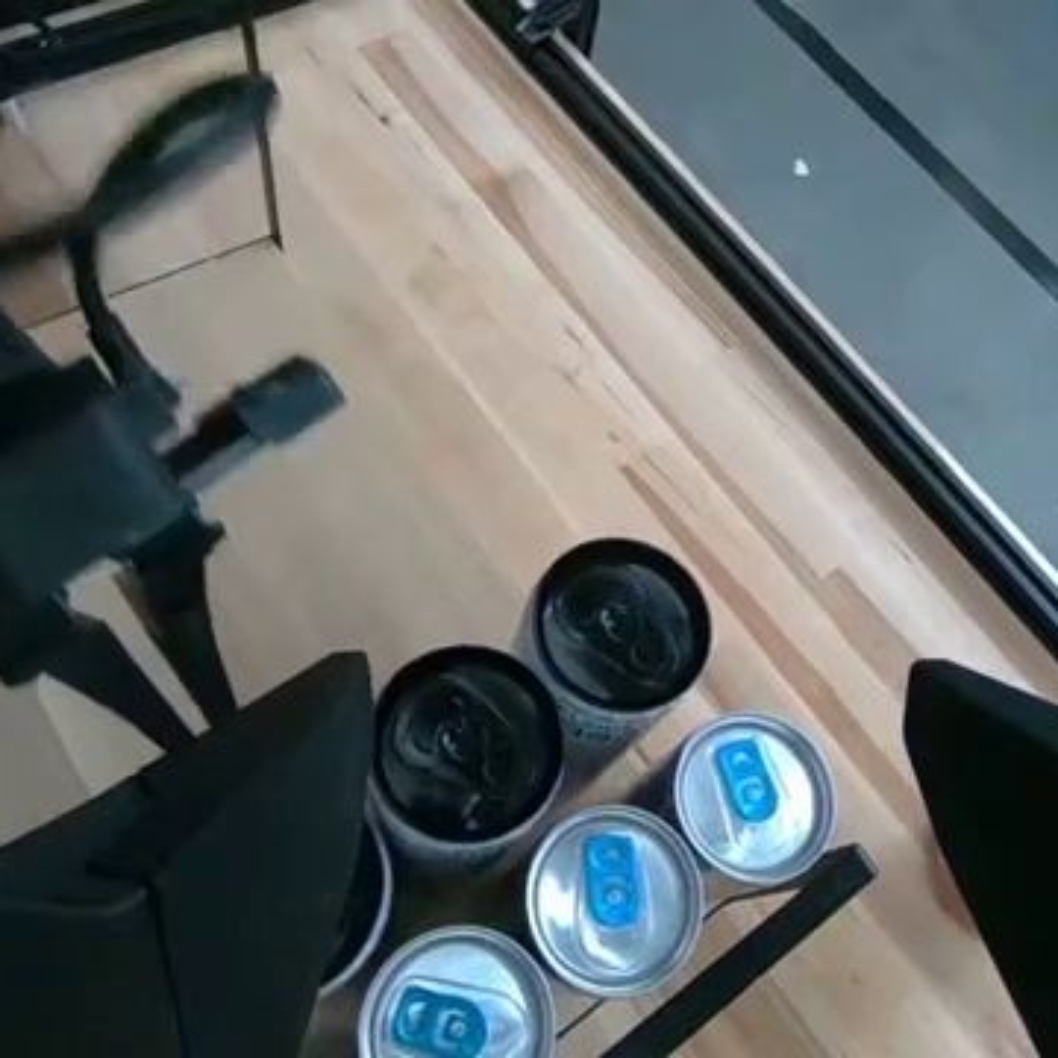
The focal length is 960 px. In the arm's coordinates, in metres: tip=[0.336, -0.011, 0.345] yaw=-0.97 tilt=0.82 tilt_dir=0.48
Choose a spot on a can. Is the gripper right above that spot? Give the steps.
Can: at (459, 1000)
Where the gripper would land: (529, 870)
Offset right in the picture ≈ -0.018 m
Offset up in the picture ≈ -0.033 m
Picture right, in the arm's axes = (cos(yaw), sin(yaw)) = (cos(-0.97), sin(-0.97)) = (0.565, -0.825)
Picture up, in the arm's axes = (-sin(yaw), cos(yaw)) = (0.825, 0.565)
Move = offset right * picture right + offset up * picture up = -0.018 * (0.565, -0.825) + (-0.033) * (0.825, 0.565) = (-0.037, -0.004) m
Goal = tip + move = (0.336, -0.011) + (-0.037, -0.004) = (0.299, -0.015) m
Length of the move = sqrt((-0.037)^2 + (-0.004)^2) = 0.037 m
Lined up (within 0.02 m)? 0.037 >= 0.02, so no
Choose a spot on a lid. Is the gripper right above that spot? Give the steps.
Lid: at (609, 891)
Where the gripper would land: (529, 870)
Offset right in the picture ≈ 0.023 m
Offset up in the picture ≈ -0.005 m
Picture right, in the arm's axes = (cos(yaw), sin(yaw)) = (cos(-0.97), sin(-0.97)) = (0.565, -0.825)
Picture up, in the arm's axes = (-sin(yaw), cos(yaw)) = (0.825, 0.565)
Move = offset right * picture right + offset up * picture up = 0.023 * (0.565, -0.825) + (-0.005) * (0.825, 0.565) = (0.009, -0.022) m
Goal = tip + move = (0.336, -0.011) + (0.009, -0.022) = (0.345, -0.033) m
Length of the move = sqrt(0.009^2 + (-0.022)^2) = 0.024 m
Lined up (within 0.02 m)? 0.024 >= 0.02, so no
